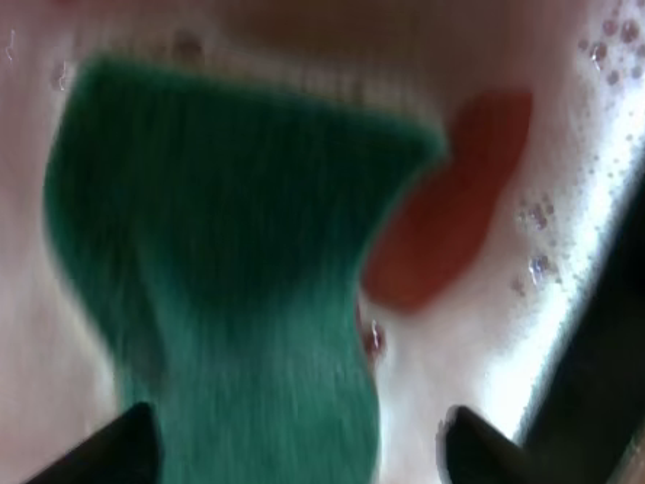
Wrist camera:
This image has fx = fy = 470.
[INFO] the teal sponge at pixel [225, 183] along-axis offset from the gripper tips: 2 cm
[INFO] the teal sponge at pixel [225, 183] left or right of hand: Left
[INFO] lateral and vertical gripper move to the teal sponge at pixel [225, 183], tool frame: 1 cm left, then 5 cm up
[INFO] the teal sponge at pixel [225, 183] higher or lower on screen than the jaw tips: Higher
